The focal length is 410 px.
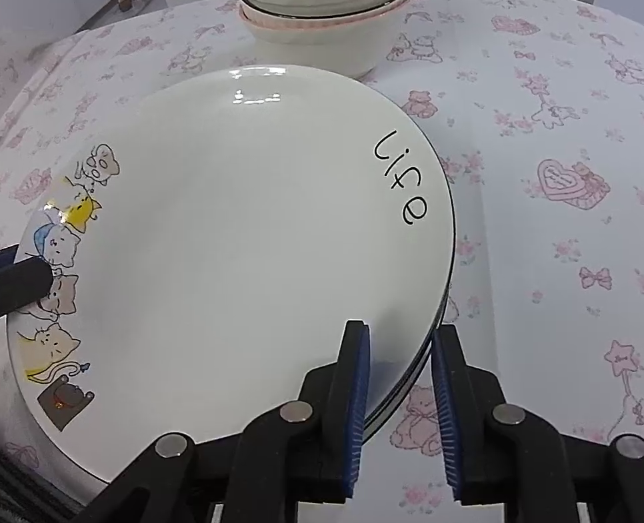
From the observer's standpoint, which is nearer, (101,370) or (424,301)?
(424,301)

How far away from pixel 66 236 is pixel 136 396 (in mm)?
92

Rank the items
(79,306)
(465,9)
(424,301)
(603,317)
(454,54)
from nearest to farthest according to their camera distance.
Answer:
(424,301), (603,317), (79,306), (454,54), (465,9)

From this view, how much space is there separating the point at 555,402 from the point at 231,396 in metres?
0.132

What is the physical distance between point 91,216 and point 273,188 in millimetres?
104

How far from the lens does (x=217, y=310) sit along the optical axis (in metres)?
0.178

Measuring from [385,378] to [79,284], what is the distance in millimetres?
159

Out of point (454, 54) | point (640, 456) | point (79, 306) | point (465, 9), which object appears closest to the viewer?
point (640, 456)

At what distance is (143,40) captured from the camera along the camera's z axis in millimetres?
375

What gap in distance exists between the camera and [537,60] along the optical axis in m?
0.263

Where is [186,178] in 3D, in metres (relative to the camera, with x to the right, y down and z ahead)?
(-0.074, -0.043, 0.208)

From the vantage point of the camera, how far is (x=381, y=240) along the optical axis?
0.518 ft

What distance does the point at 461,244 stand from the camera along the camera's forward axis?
0.624 feet

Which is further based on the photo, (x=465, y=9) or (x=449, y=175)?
(x=465, y=9)

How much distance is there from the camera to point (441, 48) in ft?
0.925

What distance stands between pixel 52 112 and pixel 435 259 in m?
0.404

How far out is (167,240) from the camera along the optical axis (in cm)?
20.0

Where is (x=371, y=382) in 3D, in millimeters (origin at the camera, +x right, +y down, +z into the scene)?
(14, 37, 121)

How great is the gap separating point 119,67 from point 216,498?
413 mm

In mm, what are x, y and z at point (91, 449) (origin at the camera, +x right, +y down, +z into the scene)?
(-90, 71, 125)

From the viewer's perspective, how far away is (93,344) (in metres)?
0.171

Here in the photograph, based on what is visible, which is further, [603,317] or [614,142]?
[614,142]

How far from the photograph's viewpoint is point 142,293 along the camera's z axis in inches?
7.45
